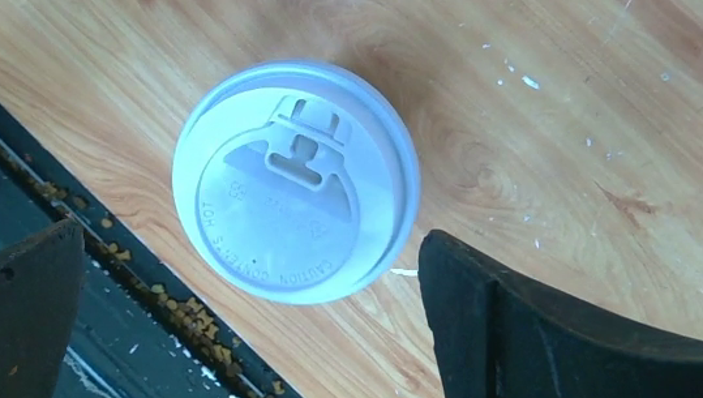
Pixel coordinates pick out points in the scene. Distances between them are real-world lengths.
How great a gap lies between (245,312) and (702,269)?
230mm

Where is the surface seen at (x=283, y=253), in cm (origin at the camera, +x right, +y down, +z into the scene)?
(-2.4, 1.9, 19.7)

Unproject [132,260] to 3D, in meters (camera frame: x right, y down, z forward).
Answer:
(-0.141, 0.040, 0.348)

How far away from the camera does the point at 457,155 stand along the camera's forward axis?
0.930 feet

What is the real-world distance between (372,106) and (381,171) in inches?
0.86

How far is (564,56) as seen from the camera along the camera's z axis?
264 mm

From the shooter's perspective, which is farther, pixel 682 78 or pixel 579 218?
pixel 579 218

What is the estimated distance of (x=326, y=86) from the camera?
7.12 inches

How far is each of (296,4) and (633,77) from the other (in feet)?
0.51

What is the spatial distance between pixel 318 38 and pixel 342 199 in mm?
118

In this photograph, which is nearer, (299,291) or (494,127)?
(299,291)

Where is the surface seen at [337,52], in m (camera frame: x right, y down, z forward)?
(-0.008, -0.072, 0.275)

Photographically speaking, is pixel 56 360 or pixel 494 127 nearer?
pixel 56 360

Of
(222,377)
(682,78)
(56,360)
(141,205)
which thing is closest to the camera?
(56,360)

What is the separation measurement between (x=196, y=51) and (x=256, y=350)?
177 mm

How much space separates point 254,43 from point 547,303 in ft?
0.72

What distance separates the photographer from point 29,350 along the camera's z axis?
0.11 metres

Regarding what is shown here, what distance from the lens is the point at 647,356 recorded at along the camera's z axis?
0.07 meters

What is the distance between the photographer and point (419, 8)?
0.866 feet

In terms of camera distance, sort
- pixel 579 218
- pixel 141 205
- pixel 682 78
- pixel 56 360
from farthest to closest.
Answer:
pixel 141 205 > pixel 579 218 > pixel 682 78 > pixel 56 360

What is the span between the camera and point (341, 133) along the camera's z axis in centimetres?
17.9

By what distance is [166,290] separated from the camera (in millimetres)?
352

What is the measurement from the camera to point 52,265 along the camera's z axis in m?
0.12
